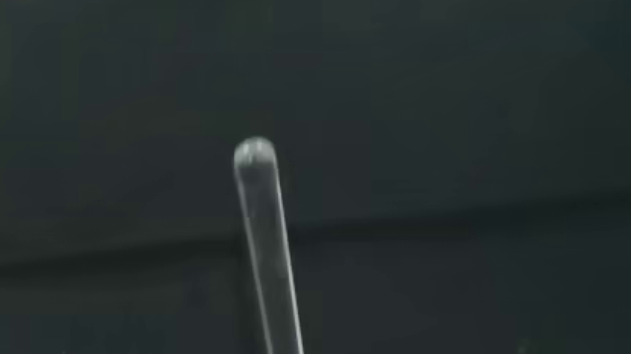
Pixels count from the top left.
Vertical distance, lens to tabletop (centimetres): 35.2
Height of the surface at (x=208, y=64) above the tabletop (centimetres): 0.0
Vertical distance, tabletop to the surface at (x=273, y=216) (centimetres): 23.4
